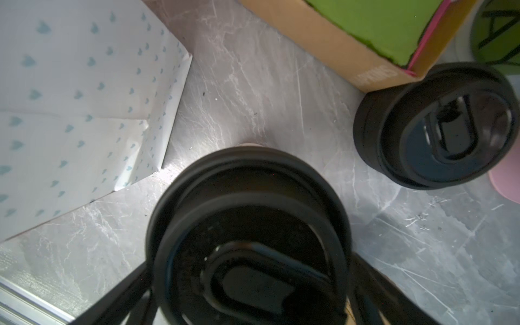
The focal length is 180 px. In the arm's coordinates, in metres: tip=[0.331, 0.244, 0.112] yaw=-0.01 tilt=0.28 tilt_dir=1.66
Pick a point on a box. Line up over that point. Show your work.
Box: at (367, 70)
Going straight down, the gripper lands at: (258, 191)
Offset right in the picture ~ 0.079 m
Offset up in the picture ~ 0.102 m
Picture right, in the arm's axes = (cos(yaw), sin(yaw)) = (cos(-0.01), sin(-0.01)) = (1.000, -0.010)
Picture up, in the arm's axes = (-sin(yaw), cos(yaw)) = (0.010, 1.000)
Move = offset right * picture right + offset up * picture up = 0.079 * (1.000, -0.010) + 0.102 * (0.010, 1.000) = (0.080, 0.101) m
Target = tip + move = (0.331, 0.244) + (0.080, 0.101) = (0.411, 0.345) m
Length of the move = sqrt(0.080**2 + 0.101**2) = 0.129 m
Lined up before the move (within 0.02 m)? 0.129 >= 0.02, so no
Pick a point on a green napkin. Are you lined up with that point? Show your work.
Green napkin: at (387, 24)
Going straight down, the gripper lands at: (258, 191)
Offset right in the picture ~ 0.086 m
Offset up in the picture ~ 0.127 m
Picture right, in the arm's axes = (cos(yaw), sin(yaw)) = (cos(-0.01), sin(-0.01)) = (1.000, -0.010)
Picture up, in the arm's axes = (-sin(yaw), cos(yaw)) = (0.010, 1.000)
Move = offset right * picture right + offset up * picture up = 0.086 * (1.000, -0.010) + 0.127 * (0.010, 1.000) = (0.087, 0.126) m
Target = tip + move = (0.331, 0.244) + (0.087, 0.126) = (0.418, 0.370) m
Length of the move = sqrt(0.087**2 + 0.126**2) = 0.153 m
Lined up (within 0.02 m)? 0.153 >= 0.02, so no
